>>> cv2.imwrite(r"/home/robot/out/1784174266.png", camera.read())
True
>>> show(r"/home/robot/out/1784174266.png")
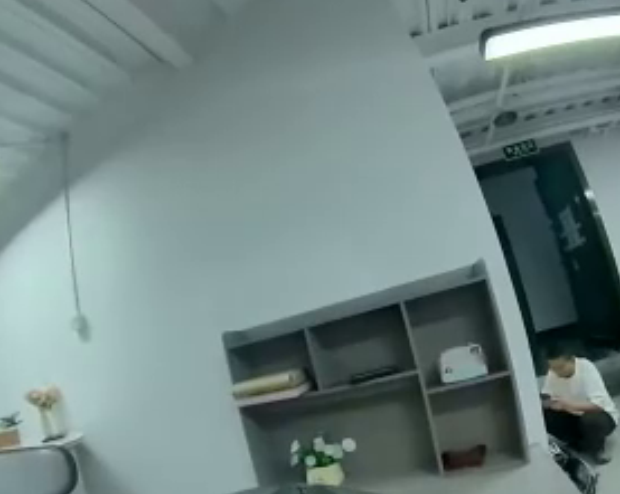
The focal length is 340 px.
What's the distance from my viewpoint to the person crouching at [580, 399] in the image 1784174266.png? about 5 feet
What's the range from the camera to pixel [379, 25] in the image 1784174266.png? about 4 feet
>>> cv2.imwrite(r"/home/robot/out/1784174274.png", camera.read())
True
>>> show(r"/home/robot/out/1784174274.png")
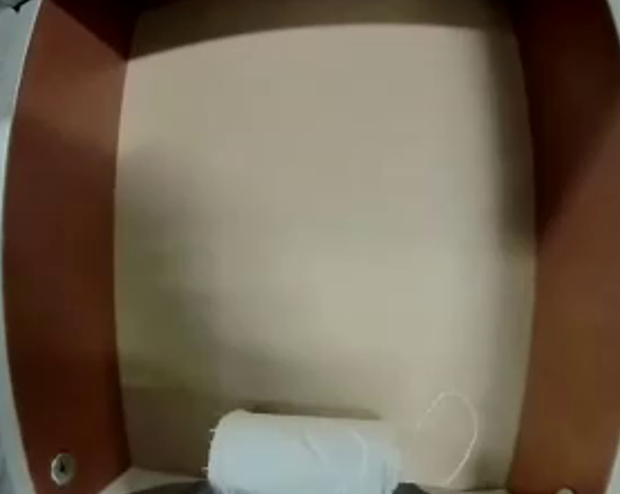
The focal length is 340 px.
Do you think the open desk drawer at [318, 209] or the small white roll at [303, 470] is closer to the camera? the small white roll
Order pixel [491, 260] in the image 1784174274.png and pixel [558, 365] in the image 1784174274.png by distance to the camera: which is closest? pixel [558, 365] in the image 1784174274.png
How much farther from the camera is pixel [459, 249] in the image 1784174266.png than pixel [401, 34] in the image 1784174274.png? 3 feet
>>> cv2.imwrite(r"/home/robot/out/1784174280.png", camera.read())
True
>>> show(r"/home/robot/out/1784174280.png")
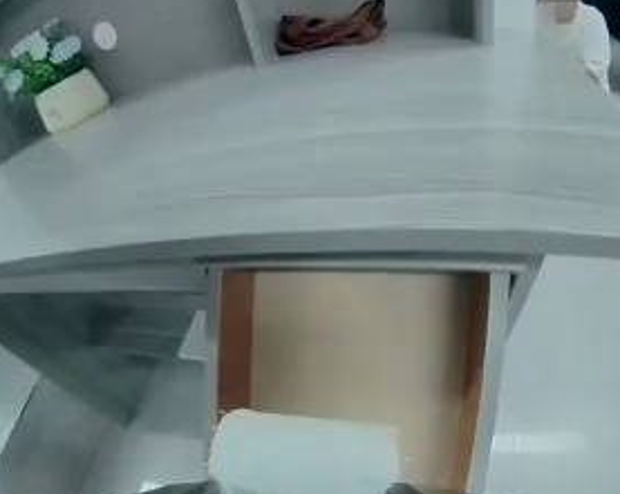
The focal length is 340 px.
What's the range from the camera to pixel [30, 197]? about 1 foot
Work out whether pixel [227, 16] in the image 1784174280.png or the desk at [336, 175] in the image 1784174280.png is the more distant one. pixel [227, 16] in the image 1784174280.png
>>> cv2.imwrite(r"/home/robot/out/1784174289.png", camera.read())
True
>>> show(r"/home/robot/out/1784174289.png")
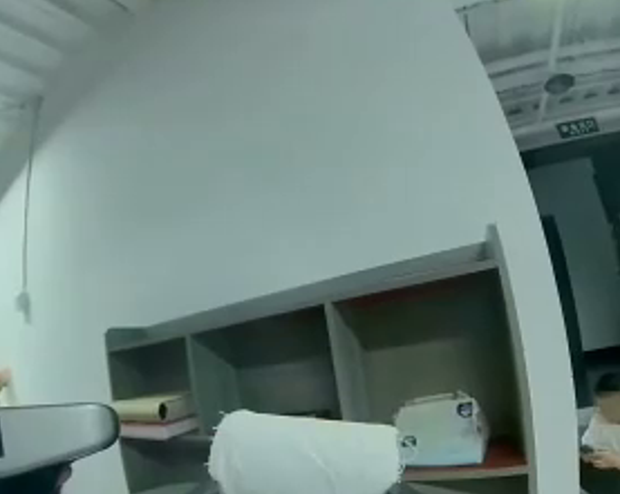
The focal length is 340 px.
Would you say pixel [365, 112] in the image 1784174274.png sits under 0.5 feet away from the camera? yes
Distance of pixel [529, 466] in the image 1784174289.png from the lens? about 1 foot
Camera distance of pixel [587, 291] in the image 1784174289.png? about 9 feet
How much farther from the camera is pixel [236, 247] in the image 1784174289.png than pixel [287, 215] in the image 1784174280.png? 2 feet
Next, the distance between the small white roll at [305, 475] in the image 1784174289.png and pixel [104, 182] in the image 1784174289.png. about 4 feet
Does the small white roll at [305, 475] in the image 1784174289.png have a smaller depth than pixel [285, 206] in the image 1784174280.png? yes
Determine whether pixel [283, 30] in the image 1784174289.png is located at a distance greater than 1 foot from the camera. yes
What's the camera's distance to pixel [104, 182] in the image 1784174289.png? about 4 feet
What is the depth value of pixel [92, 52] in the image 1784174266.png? about 5 feet
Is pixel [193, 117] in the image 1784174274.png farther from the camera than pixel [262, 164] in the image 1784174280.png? no
